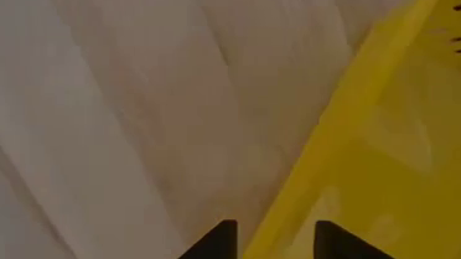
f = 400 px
How far ahead, along the approach direction, is the yellow basket at pixel <441, 133> from the gripper fingers?
(A) 8.8 centimeters (B) 19.0 centimeters (C) 41.0 centimeters (D) 88.2 centimeters
A
Test item: indicate whether the yellow basket at pixel <441, 133> is located left or right of the gripper.
(A) left (B) right
B
